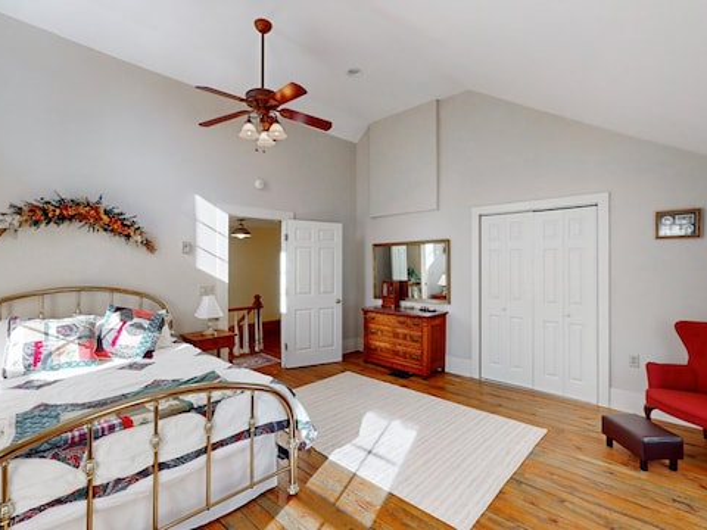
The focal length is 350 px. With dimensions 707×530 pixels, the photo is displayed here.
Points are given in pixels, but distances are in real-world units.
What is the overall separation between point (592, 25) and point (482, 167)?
97.1 inches

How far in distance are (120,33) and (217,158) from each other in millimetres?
1479

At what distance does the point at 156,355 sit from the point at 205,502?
1.49 m

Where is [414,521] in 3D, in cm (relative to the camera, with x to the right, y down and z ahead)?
(36, 151, 207)

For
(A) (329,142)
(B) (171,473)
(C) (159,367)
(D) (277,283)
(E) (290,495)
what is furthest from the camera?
(D) (277,283)

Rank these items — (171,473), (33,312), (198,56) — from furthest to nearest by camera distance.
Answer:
(198,56) → (33,312) → (171,473)

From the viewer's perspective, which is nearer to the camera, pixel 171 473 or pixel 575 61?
pixel 171 473

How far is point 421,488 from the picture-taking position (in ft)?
7.81

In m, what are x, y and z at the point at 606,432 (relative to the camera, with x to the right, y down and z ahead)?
(2.05, 1.35, 2.83)

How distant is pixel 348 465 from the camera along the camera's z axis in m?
2.64

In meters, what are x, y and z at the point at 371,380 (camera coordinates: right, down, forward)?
(0.24, 1.50, 4.57)

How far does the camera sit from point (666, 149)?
332cm

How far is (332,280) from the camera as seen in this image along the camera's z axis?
5442mm

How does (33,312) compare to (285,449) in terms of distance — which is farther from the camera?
(33,312)

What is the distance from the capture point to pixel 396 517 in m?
2.11

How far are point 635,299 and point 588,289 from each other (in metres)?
0.41

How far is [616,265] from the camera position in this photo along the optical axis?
3.63 metres

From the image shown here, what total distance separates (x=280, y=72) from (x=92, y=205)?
2.55 meters

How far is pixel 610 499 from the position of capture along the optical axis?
2.23 meters

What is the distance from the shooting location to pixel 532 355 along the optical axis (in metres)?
4.20

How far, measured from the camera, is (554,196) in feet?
13.1

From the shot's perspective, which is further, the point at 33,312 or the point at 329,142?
the point at 329,142

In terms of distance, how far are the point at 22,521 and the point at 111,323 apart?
199 centimetres
